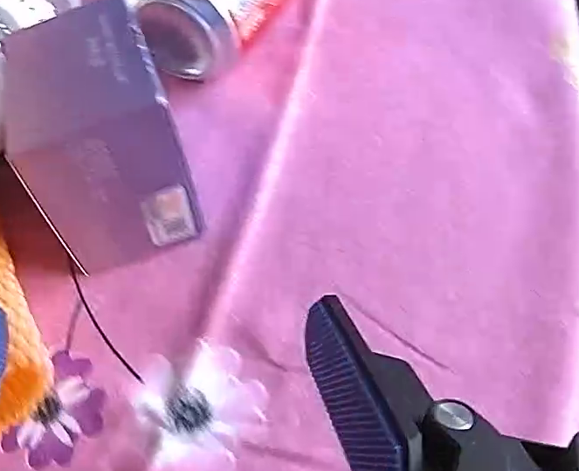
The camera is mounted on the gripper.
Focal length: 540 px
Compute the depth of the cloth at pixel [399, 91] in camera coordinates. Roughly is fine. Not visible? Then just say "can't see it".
26 centimetres
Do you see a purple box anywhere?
yes
